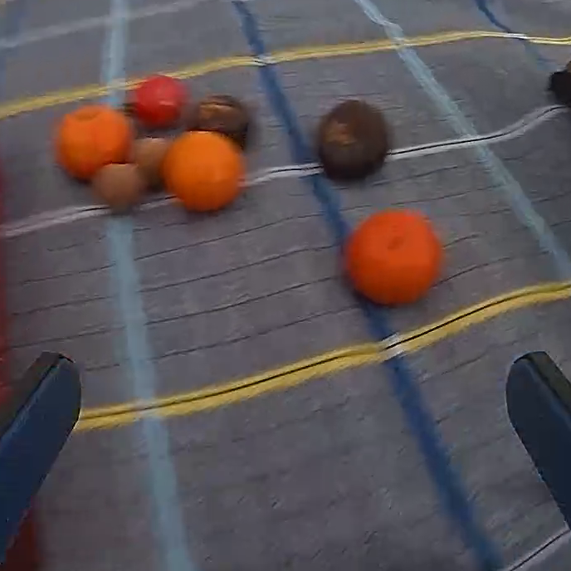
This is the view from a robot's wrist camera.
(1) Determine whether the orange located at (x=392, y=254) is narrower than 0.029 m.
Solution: no
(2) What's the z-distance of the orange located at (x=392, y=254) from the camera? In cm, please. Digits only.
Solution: 20
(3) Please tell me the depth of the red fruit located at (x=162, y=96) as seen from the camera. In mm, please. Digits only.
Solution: 278
